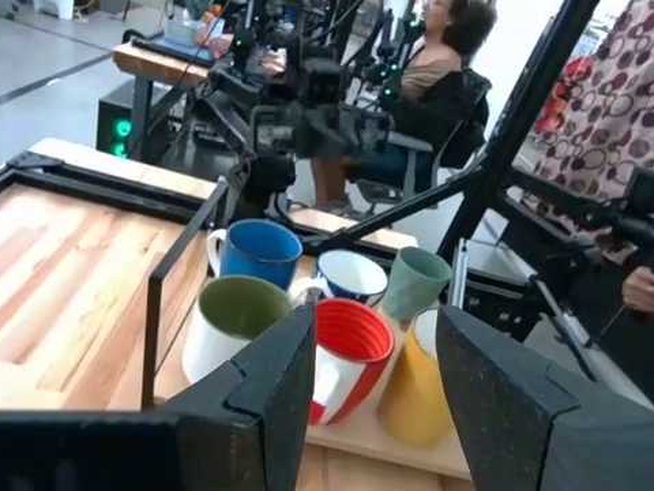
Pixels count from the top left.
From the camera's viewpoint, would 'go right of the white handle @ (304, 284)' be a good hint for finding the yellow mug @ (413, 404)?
Yes
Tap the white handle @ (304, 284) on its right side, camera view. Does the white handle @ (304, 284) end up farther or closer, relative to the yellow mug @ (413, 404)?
Farther
